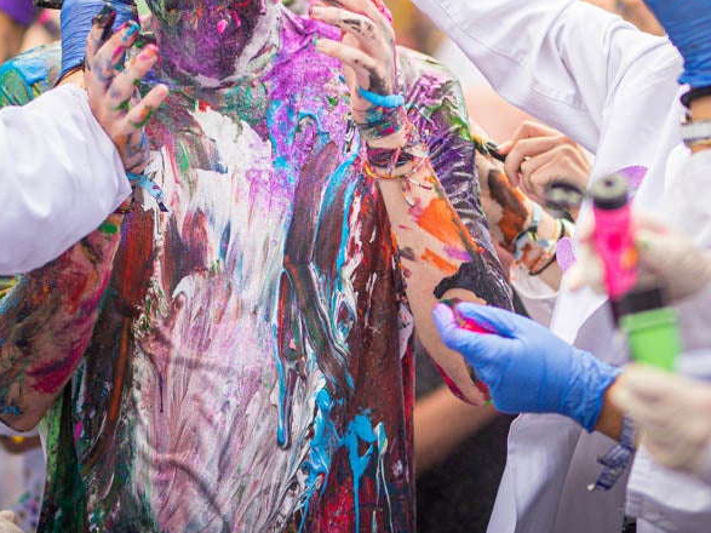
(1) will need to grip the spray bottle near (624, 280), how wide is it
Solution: Looks like 0.05 m.
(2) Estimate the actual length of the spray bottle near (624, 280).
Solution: close to 0.17 m
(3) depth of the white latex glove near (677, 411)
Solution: About 1.49 m.
